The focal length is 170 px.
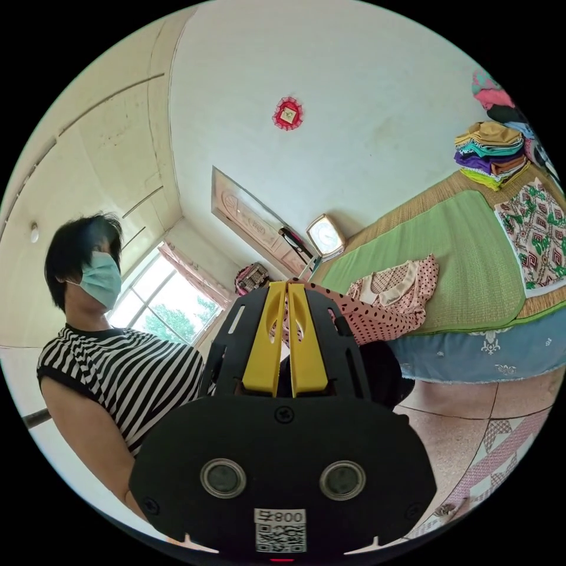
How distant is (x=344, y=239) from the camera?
1638 mm

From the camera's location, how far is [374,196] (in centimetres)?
120.0

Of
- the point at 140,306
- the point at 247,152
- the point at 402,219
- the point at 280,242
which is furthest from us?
the point at 140,306

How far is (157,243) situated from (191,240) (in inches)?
38.35

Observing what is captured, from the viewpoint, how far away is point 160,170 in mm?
1971

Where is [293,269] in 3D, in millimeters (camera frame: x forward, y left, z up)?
(3200, -159, 336)

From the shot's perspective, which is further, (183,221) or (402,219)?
(183,221)

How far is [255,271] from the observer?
3.37m

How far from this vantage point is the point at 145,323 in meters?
3.36

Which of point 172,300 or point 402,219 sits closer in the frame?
point 402,219

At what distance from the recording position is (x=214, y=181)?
215.9cm

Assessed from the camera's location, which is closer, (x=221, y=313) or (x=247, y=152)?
(x=247, y=152)

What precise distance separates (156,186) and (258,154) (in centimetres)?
234.2

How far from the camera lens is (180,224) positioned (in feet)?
12.41

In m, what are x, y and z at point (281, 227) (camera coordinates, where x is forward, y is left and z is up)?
(2.273, 0.060, 0.843)

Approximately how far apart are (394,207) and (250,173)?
164.0 cm

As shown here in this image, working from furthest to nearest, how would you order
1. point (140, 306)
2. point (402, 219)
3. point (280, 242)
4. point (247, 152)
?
point (140, 306)
point (280, 242)
point (247, 152)
point (402, 219)

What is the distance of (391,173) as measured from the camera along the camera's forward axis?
947mm

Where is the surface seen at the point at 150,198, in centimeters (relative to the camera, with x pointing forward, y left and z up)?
(229.1, 265.0, 172.6)

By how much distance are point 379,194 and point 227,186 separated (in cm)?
207.6

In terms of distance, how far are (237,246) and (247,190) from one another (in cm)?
164.3

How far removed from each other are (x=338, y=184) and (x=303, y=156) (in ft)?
1.36

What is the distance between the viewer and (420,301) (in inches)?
19.59
